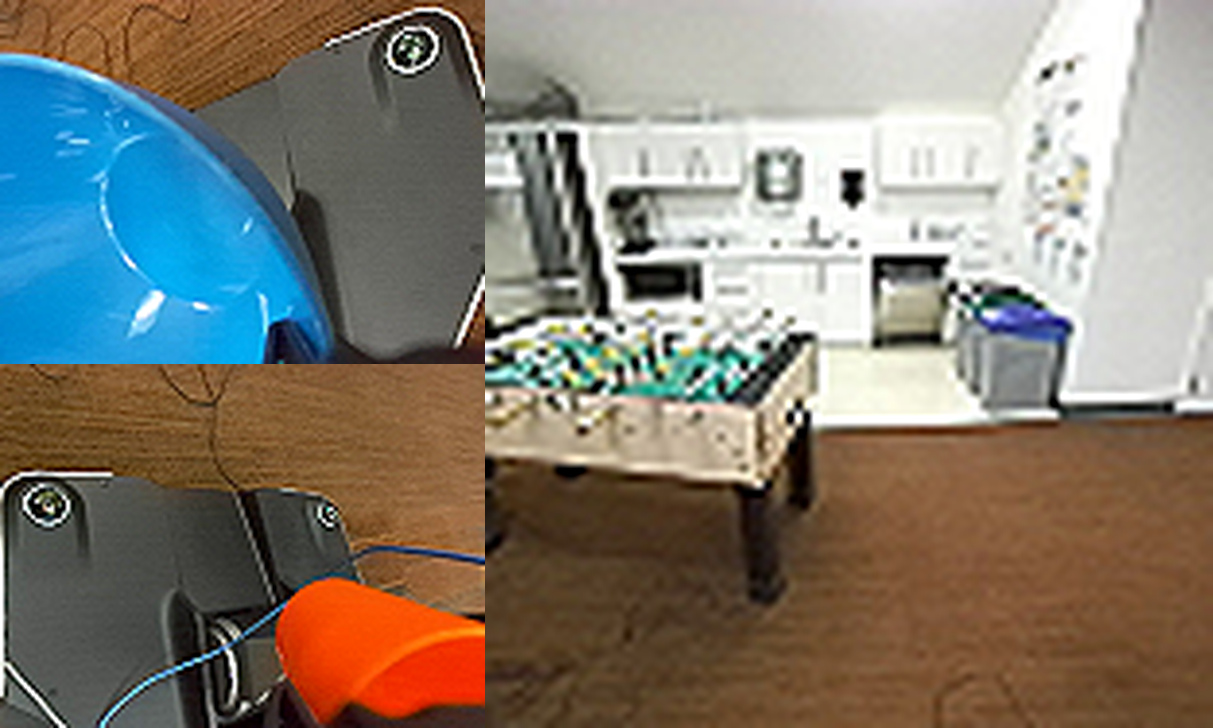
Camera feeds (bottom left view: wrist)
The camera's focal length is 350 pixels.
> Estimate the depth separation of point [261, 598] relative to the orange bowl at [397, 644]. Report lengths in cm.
50.7 cm
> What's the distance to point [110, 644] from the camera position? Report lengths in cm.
44.3 cm
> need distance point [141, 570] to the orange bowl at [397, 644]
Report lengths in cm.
41.9 cm
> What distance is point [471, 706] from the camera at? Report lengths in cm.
11.0 cm
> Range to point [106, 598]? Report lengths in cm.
46.1 cm
